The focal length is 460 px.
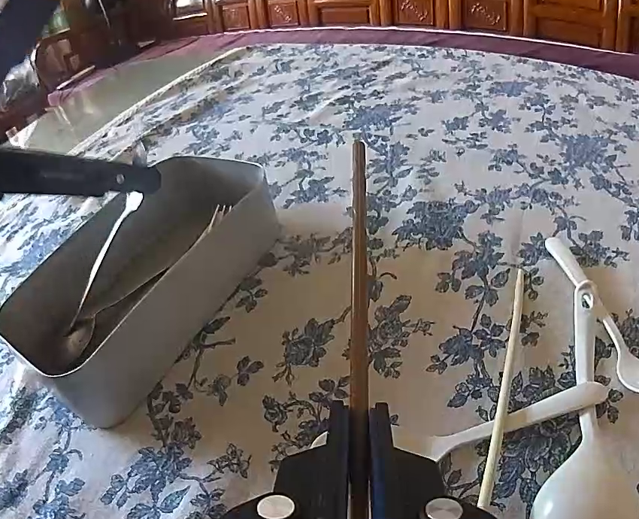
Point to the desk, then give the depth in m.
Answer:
(587, 158), 0.382 m

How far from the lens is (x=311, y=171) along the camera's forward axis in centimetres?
42.3

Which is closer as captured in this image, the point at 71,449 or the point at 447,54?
the point at 71,449

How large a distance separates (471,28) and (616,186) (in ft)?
3.46

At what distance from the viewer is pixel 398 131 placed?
46.4 cm

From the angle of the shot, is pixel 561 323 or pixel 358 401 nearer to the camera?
pixel 358 401

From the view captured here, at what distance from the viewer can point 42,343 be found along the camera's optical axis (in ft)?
0.98

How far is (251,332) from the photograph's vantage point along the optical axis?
0.29m

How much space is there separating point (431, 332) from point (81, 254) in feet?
0.86

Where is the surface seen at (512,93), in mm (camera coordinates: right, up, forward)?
(232, 210, 511)

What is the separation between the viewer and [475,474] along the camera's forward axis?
0.19 metres

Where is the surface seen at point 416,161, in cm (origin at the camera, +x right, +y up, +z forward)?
(8.7, 9.0, 41.1)

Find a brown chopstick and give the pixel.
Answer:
(358,278)

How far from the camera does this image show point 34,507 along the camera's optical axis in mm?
209

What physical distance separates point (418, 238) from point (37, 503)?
12.21 inches

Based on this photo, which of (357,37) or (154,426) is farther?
(357,37)

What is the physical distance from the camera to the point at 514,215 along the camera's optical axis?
0.33 m

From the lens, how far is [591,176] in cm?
35.6

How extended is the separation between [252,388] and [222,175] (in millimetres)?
183
